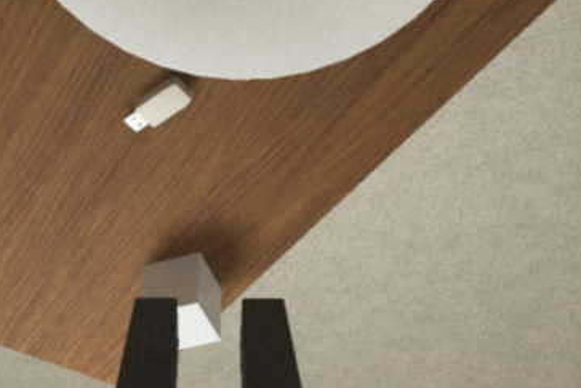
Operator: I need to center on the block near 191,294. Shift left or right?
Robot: Left.
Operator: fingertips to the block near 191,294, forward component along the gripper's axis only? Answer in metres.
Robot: About 0.244 metres.
